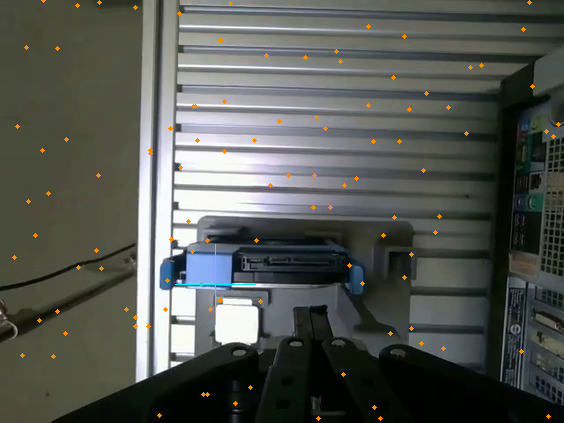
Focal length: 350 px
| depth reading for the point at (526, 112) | 12 inches. |
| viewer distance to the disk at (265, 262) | 8 inches. |
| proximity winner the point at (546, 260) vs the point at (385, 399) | The point at (385, 399). |
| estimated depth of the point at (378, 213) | 14 inches. |
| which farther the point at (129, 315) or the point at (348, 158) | The point at (129, 315). |
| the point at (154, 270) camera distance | 14 inches. |
